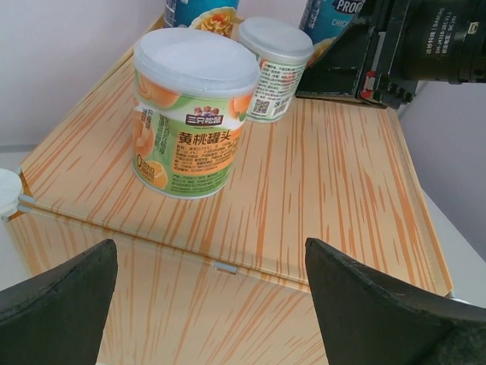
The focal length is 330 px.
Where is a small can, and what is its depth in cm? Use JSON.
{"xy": [213, 16], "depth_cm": 36.7}
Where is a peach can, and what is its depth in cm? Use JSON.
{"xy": [192, 102], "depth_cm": 18.2}
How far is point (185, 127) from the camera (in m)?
0.192
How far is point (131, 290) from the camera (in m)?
0.255
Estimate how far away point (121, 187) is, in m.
0.226
